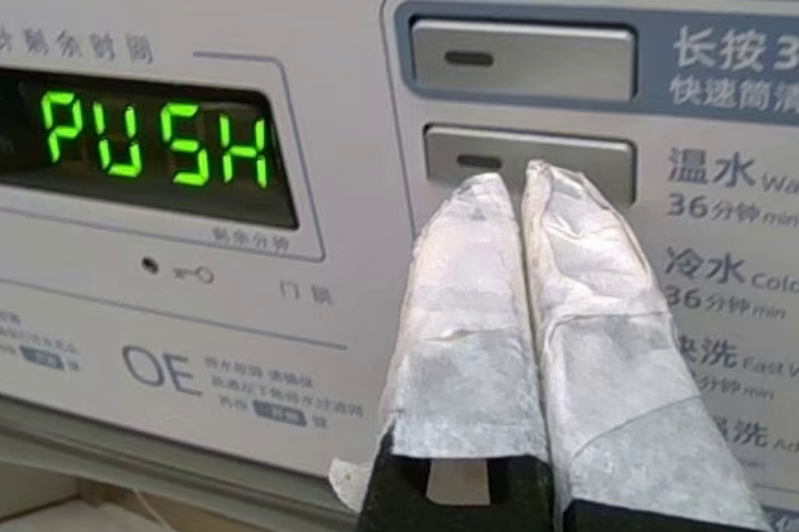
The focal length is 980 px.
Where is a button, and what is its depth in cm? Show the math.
Location: (475, 57)
Opposite edges: (413, 55), (634, 65)
Apparent size = sqrt((634 - 413)**2 + (65 - 55)**2) = 221 px
Physical size ~ 2.9 cm
Distance = focal length * physical size / apparent size = 980 * 2.9 / 221 = 12.9 cm
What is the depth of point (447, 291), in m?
0.107
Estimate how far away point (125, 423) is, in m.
0.215
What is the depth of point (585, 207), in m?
0.127
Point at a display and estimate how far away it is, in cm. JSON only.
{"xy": [123, 140], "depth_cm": 16.4}
